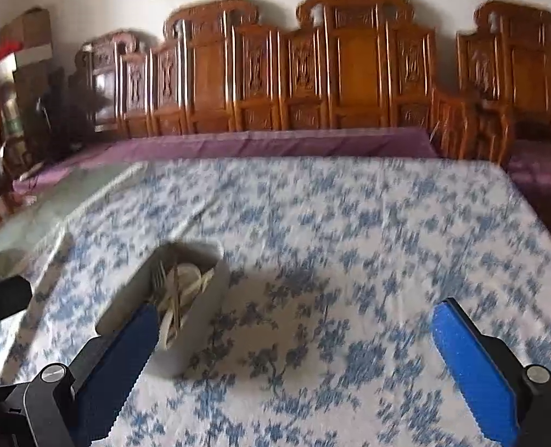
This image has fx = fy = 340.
Q: Please determine how far apart point column 356, row 430 and point column 329, row 188 are. [centimeters]
A: 52.7 centimetres
Q: Is it point column 397, row 157 or point column 129, row 313 that's farther from the camera?
A: point column 397, row 157
Q: From point column 397, row 157, how far is point column 423, row 290? [centimeters]
A: 78.3 centimetres
Q: From the camera's viewpoint, is point column 390, row 65 closer in than point column 329, row 188?
A: no
Q: Of the two, point column 294, row 312 and point column 356, row 430, which one is farther back?
A: point column 294, row 312
Q: distance point column 129, row 313 and point column 294, row 312
[centimeters]
A: 23.1 centimetres
Q: How far is point column 423, row 290 from where the picture was taken? [centimeters]
A: 43.7 centimetres
